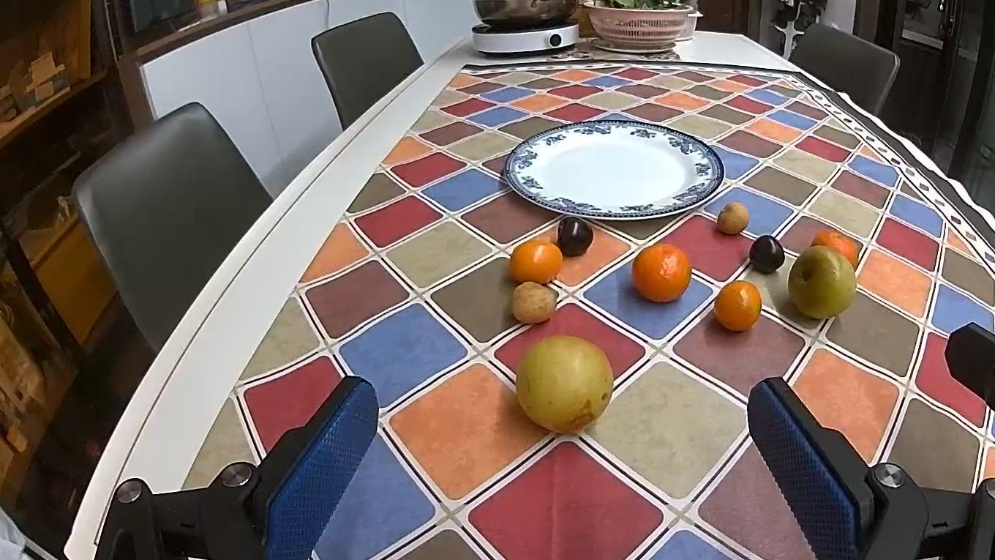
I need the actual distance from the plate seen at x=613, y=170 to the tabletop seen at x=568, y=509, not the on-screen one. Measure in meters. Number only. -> 0.333
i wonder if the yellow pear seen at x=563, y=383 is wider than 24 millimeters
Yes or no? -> Yes
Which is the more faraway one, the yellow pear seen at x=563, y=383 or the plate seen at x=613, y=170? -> plate
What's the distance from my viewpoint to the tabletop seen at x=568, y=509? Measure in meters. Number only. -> 0.186
